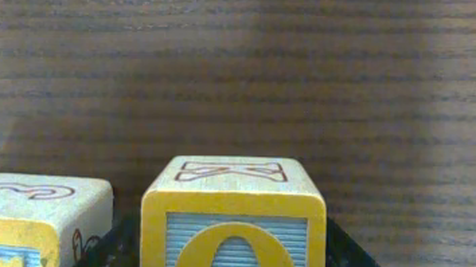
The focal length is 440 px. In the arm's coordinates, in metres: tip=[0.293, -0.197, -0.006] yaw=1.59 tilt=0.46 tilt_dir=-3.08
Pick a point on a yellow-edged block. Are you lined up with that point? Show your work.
Yellow-edged block: at (234, 208)
Spot straight below the gripper: (217, 240)
Offset right in the image ≈ 0.004 m
Offset up in the image ≈ 0.014 m
Image right, in the arm's axes = (cos(yaw), sin(yaw)) = (cos(1.59), sin(1.59)) = (-0.019, 1.000)
Image up, in the arm's axes = (-sin(yaw), cos(yaw)) = (-1.000, -0.019)
Move = offset right × image right + offset up × image up = 0.004 × (-0.019, 1.000) + 0.014 × (-1.000, -0.019) = (-0.014, 0.004) m
New position = tip + move = (0.293, -0.197) + (-0.014, 0.004) = (0.279, -0.193) m
Length of the move = √((-0.014)² + 0.004²) = 0.015 m
Lined up (within 0.02 m)? 0.015 < 0.02, so yes
